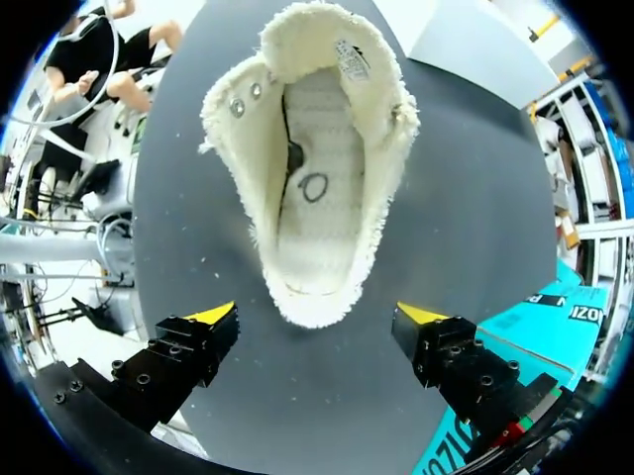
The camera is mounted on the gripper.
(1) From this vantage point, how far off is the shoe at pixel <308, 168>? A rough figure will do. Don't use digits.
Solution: sixteen centimetres
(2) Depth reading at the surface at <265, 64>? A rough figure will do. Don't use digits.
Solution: eight centimetres
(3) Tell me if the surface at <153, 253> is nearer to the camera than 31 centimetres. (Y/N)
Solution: Y
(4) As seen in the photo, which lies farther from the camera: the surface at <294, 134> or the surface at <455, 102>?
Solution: the surface at <455, 102>
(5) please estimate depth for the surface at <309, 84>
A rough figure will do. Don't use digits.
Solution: seventeen centimetres
